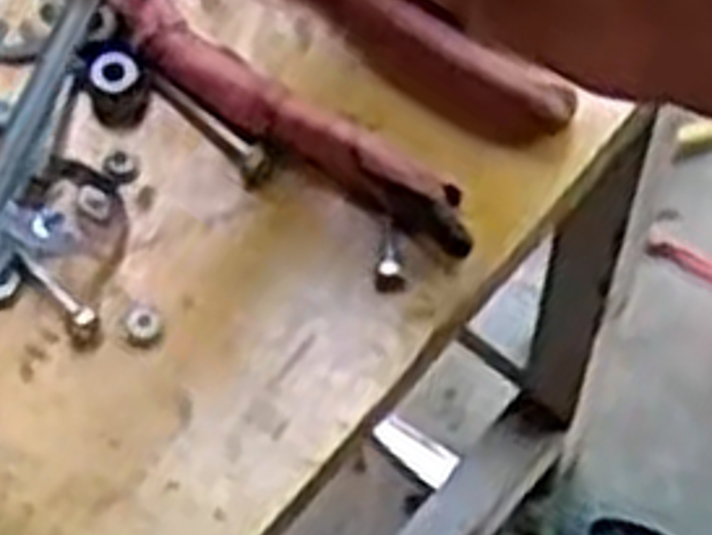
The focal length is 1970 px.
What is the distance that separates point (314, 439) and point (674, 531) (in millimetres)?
461

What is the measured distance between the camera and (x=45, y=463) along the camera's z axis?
44.7cm

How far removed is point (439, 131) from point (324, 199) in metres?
0.033

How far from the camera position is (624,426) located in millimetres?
904

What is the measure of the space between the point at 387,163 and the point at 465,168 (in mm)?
23

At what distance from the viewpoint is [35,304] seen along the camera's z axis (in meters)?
0.461

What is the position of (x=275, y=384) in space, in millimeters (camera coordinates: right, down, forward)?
(-19, 27, 457)

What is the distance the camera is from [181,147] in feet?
1.577

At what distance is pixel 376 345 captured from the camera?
0.461m

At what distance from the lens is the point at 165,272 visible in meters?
0.467

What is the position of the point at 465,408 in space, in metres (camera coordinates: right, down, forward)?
(0.051, 0.066, 0.930)

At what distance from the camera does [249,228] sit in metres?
0.472

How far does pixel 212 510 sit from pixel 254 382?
0.106 feet

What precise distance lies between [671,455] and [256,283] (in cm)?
46.8

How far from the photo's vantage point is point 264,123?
472mm

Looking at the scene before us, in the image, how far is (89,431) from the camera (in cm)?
45.0

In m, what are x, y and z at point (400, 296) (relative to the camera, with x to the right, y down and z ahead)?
(0.010, 0.007, 0.466)
